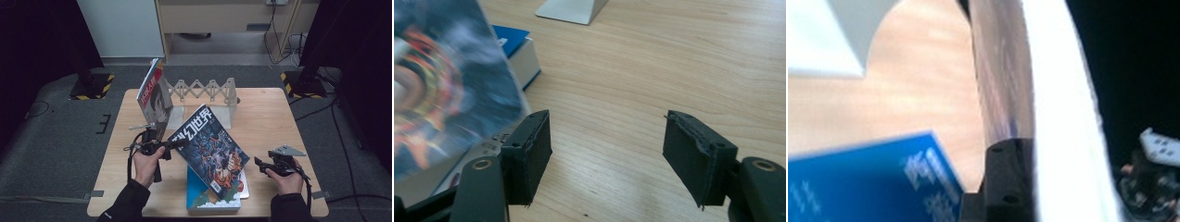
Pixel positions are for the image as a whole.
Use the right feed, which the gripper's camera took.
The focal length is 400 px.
Q: Find the distance between the blue book seen at (818, 214) and the camera. Give it in centimetres. A rough figure will do.
A: 21 centimetres
Q: For this image, determine the depth of the surface at (867, 111). Give it in centimetres. A rough figure will do.
A: 35 centimetres
Q: Can you tell how much farther the camera is from the surface at (869, 82) than from the surface at (954, 215) in centimetres? A rough figure will do.
A: 9 centimetres
Q: Camera-to-surface at (810, 59) range in centimetres? A rough figure will do.
A: 33 centimetres
Q: What's the camera depth reading for the surface at (840, 214) in centimetres? A rough figure will do.
A: 22 centimetres
